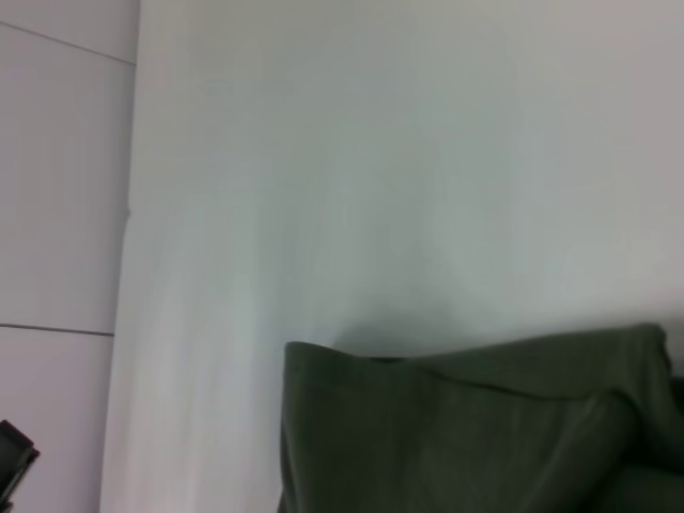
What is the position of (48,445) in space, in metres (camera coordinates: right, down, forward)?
(-0.358, 0.223, 0.780)

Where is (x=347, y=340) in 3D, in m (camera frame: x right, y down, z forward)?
(0.000, 0.048, 0.378)

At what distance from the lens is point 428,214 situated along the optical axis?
33.3 cm

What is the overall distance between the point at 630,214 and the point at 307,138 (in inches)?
10.48

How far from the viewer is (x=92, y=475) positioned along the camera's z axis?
800 millimetres

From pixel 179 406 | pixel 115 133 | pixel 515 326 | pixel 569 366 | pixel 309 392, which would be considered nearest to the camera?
pixel 569 366

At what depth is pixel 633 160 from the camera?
23.8cm

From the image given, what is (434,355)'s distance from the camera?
294mm

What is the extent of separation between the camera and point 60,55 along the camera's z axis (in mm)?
876

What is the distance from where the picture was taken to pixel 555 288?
25.9cm

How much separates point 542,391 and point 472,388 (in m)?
0.033

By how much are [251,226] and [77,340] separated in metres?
0.420

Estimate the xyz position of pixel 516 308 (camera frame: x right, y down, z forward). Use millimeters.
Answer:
(71, 21, 274)

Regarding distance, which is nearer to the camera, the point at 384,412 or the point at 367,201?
the point at 384,412

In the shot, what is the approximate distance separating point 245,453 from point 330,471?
17.8 cm

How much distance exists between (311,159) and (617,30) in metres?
0.234

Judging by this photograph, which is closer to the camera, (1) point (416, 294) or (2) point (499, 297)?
(2) point (499, 297)

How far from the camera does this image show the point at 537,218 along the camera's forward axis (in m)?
0.272

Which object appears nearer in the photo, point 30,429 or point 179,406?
point 179,406

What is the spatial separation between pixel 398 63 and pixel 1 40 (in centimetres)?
68.4

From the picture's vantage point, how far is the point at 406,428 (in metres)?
0.290

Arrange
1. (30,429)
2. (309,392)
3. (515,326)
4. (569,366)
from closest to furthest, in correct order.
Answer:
1. (569,366)
2. (515,326)
3. (309,392)
4. (30,429)

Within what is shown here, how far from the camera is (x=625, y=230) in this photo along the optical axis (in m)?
0.237
